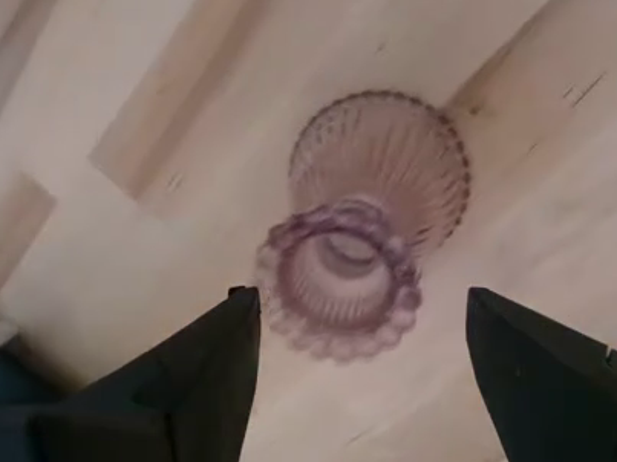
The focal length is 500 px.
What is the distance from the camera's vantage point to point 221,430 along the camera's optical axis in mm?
77

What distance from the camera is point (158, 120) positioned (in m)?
0.207

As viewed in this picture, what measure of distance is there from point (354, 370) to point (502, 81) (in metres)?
0.141

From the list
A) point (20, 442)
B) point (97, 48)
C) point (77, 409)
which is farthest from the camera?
point (97, 48)

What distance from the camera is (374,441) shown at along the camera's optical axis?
24.6 cm

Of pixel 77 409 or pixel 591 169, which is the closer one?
pixel 77 409

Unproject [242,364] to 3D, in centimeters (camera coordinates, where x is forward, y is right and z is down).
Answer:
(8.8, -1.2, 2.4)

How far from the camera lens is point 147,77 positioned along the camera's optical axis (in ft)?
0.660

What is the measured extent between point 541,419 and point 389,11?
0.145m

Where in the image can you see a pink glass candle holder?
[363, 224]

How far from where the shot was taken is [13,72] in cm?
21.3

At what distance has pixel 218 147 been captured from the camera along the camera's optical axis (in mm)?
206

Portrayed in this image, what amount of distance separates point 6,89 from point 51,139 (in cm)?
2.8

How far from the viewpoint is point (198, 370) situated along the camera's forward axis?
0.225 feet

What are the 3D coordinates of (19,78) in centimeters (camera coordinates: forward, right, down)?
(21.4, -12.4, -6.5)

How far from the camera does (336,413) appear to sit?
0.803 ft

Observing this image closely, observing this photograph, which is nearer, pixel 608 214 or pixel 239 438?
pixel 239 438

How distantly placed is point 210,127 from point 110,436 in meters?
0.171
